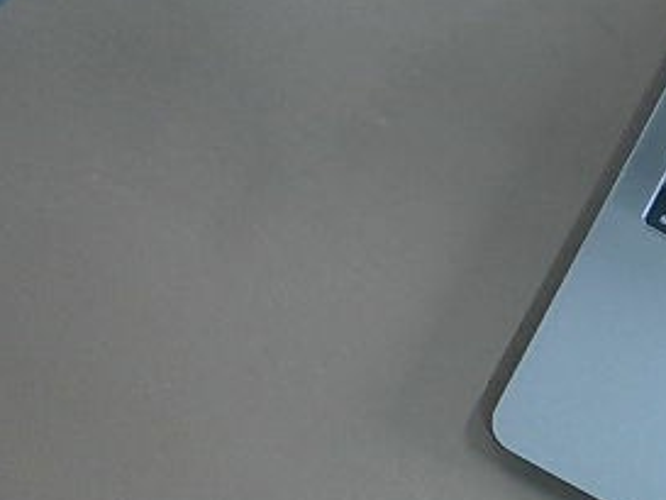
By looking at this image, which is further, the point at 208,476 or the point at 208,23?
the point at 208,23

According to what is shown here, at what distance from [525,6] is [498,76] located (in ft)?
0.09

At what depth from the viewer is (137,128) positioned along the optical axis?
407 mm

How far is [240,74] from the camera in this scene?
0.41m

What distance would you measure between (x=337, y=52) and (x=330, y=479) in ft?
0.50

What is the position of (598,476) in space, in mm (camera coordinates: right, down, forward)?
(93, 79, 392)

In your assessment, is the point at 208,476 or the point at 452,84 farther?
the point at 452,84

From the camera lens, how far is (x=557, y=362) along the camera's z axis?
0.40 m

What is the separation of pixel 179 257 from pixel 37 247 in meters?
0.05

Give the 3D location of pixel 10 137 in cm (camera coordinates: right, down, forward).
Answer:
(-11.3, -3.9, 40.4)

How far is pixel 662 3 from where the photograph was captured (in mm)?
425

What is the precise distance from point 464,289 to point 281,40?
4.32 inches

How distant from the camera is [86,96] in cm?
40.8

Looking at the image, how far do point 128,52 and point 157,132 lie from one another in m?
0.03

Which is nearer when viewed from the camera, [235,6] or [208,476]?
[208,476]

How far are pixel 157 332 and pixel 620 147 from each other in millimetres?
178

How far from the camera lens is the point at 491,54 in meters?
0.42

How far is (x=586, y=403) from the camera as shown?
0.40m

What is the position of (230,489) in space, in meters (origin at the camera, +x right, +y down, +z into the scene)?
(-0.036, 0.083, 0.388)

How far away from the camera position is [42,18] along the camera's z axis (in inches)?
16.20

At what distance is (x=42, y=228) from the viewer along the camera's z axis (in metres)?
0.40
